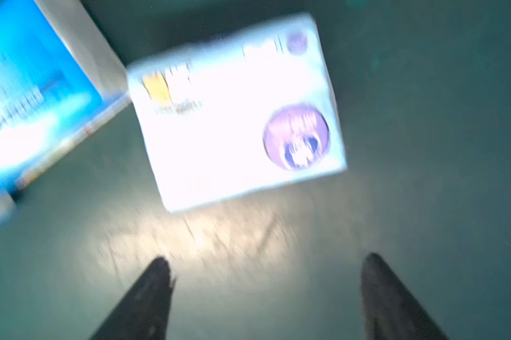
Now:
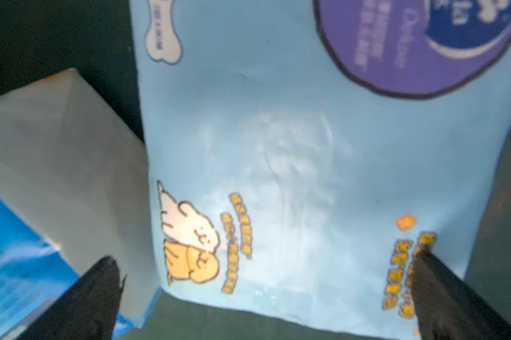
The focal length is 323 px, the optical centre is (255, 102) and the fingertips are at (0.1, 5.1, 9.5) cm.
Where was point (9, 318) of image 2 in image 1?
[32, 88]
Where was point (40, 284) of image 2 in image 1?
[58, 66]
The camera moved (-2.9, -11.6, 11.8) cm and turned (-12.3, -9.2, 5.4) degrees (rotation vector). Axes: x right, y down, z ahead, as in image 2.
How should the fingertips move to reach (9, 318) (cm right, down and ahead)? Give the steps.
Match in image 1: (32, 88)
Lens distortion: small
Without the rotation = (32, 88) rotated by (12.3, 9.2, -5.4) degrees = (94, 39)
Parallax in y = 39 − 318 = -279 px
Pixels from centre = 39 − 102 = -63 px
Depth = (focal length × move down − pixels from centre × move ahead) ÷ parallax = (323 × (-11.6) − (-63) × 11.8) ÷ (-279) = (-3746.8 − (-743.4)) ÷ (-279) = -3003.4 ÷ (-279) = 10.8 cm
Right of the camera ≈ -8.2 cm
Down from the camera ≈ 6.8 cm
Offset = (right, down, depth) − fingertips = (-8.2, 6.8, 10.8) − (0.1, 5.1, 9.5) = (-8.3, 1.7, 1.3) cm
If I closed now, would that point be between the fingertips? no
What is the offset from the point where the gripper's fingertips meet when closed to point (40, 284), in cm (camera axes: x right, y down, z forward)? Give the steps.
Match in image 1: (58, 66)
Lens distortion: small
Without the rotation = (58, 66) rotated by (12.3, 9.2, -5.4) degrees = (112, 15)
Parallax in y = 15 − 284 = -269 px
Pixels from centre = 15 − 102 = -87 px
Depth = (focal length × move down − pixels from centre × move ahead) ÷ parallax = (323 × (-11.6) − (-87) × 11.8) ÷ (-269) = (-3746.8 − (-1026.6)) ÷ (-269) = -2720.2 ÷ (-269) = 10.1 cm
Right of the camera ≈ -6.7 cm
Down from the camera ≈ 5.3 cm
Offset = (right, down, depth) − fingertips = (-6.7, 5.3, 10.1) − (0.1, 5.1, 9.5) = (-6.8, 0.2, 0.6) cm
If I closed now, would that point be between the fingertips? no
